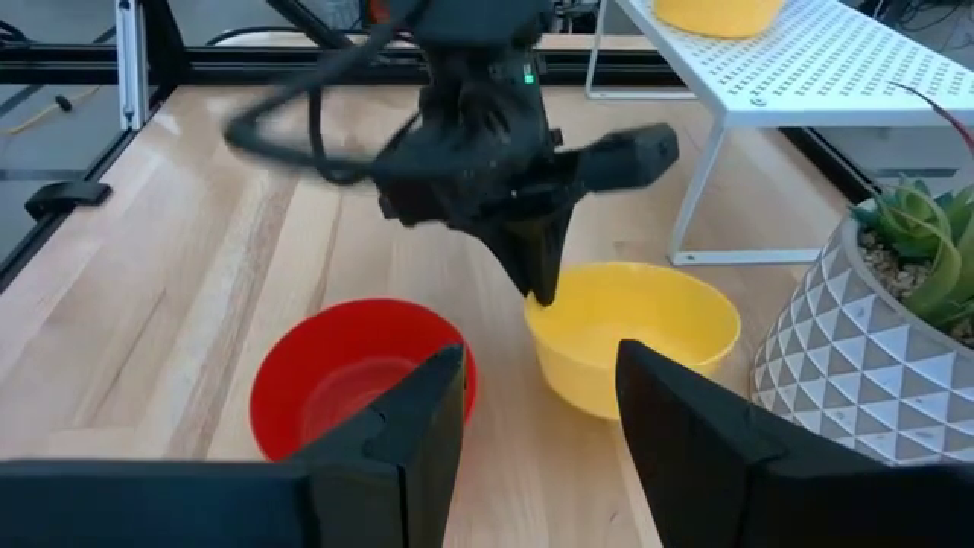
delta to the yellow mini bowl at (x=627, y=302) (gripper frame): Right 8.1cm, down 7.5cm, forward 20.6cm
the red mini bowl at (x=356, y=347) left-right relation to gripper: Left
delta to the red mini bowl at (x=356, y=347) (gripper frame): Left 9.5cm, down 9.6cm, forward 18.2cm
